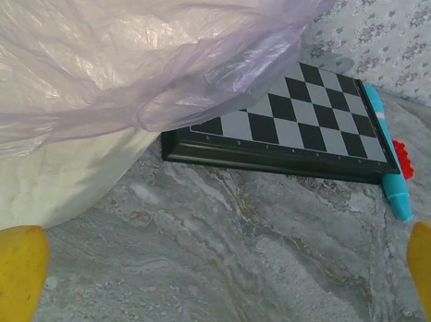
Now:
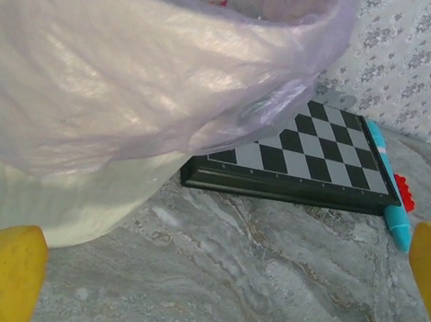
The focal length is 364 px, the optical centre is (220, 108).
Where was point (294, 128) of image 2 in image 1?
[286, 94]
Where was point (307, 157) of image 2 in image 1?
[300, 125]
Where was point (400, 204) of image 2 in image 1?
[398, 172]
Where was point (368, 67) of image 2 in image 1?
[367, 27]
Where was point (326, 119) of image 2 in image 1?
[320, 84]
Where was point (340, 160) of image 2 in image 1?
[336, 127]
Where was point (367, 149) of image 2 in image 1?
[365, 114]
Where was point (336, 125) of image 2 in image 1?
[331, 89]
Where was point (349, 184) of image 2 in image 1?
[345, 153]
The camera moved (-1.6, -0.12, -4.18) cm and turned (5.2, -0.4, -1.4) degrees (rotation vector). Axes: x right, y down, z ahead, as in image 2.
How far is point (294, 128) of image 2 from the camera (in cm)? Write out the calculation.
In image 1: (286, 94)
Lens distortion: small
Without the rotation = (286, 94) rotated by (-5.2, 0.4, 1.4) degrees = (289, 129)
Shift in x = 289 - 294 = -5 px, too small to triangulate
Depth ≈ 55.1 cm
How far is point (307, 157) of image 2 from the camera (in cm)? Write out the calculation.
In image 1: (300, 125)
Lens distortion: small
Without the rotation = (300, 125) rotated by (-5.2, 0.4, 1.4) degrees = (303, 160)
Shift in x = 303 - 307 = -4 px, too small to triangulate
Depth ≈ 52.3 cm
